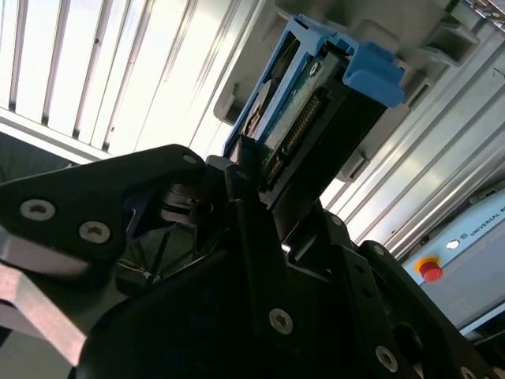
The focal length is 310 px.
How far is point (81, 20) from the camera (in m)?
0.340
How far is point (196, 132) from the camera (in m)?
0.408
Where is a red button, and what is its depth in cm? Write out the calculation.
Location: (430, 270)
Opposite edges: (426, 262), (436, 279)
Span in pixels = sqrt((436 - 426)^2 + (279 - 262)^2) = 20 px
Actual span ≈ 2.8 cm
Distance from the camera = focal length * actual span / span in pixels = 310 * 2.8 / 20 = 43.4 cm
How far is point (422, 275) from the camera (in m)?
0.456
